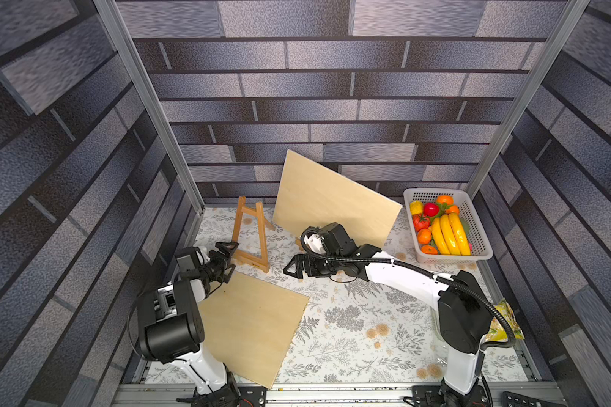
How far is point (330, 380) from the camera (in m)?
0.793
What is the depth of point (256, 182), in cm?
118.4
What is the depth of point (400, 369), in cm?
81.5
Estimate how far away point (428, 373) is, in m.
0.806
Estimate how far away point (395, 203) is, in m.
0.806
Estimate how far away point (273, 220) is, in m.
1.101
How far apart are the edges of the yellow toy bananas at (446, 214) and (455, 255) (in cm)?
15.5
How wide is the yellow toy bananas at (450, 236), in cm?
10.5
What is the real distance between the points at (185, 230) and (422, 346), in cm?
101.0
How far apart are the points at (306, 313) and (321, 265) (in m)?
0.261
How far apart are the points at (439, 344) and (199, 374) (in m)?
0.689
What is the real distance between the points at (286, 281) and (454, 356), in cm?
58.6
